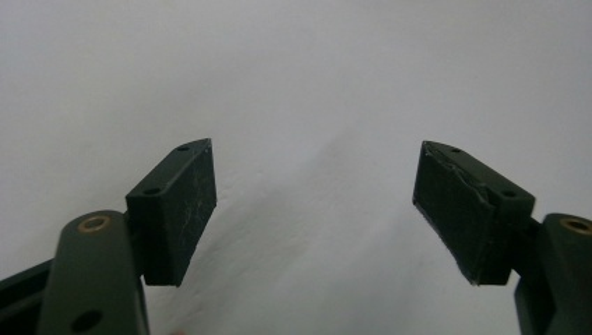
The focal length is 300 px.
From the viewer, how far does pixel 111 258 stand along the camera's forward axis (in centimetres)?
6.1

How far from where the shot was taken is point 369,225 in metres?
0.139

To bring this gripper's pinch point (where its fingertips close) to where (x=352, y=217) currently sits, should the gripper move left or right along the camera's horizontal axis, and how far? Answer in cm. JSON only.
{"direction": "right", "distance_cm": 2.1}

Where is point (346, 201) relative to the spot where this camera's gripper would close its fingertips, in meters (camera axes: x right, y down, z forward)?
(0.019, 0.021, 0.035)

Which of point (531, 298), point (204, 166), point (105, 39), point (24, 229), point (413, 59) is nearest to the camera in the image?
point (531, 298)

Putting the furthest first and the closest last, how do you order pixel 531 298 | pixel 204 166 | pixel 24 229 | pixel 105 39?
1. pixel 105 39
2. pixel 24 229
3. pixel 204 166
4. pixel 531 298

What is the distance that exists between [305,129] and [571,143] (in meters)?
0.159

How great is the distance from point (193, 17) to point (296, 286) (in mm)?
158

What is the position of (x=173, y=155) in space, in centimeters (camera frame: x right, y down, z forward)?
(-3.8, -0.4, 9.3)

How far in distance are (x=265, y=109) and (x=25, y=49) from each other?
12.4cm

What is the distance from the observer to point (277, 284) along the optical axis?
0.123 meters

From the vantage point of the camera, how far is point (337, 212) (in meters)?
0.139

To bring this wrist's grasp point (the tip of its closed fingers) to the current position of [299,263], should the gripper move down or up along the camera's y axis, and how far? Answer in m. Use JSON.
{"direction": "down", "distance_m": 0.045}

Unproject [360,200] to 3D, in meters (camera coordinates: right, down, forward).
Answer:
(0.031, 0.015, 0.143)

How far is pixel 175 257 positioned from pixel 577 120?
0.237m

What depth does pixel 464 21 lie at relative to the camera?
0.209 metres

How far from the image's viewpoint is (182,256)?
0.270ft

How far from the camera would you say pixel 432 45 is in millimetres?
195

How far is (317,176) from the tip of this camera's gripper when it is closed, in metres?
0.039

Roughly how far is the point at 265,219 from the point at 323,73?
0.091 metres

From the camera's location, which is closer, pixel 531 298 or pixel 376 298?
pixel 531 298

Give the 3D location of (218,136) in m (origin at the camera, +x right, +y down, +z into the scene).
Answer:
(-0.038, -0.015, 0.147)

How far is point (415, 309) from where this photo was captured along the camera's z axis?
126 mm

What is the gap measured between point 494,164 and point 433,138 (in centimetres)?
3.6

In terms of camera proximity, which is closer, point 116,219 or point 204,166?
point 116,219

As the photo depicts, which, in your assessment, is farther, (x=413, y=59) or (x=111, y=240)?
(x=413, y=59)

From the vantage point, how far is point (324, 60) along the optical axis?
0.577 ft
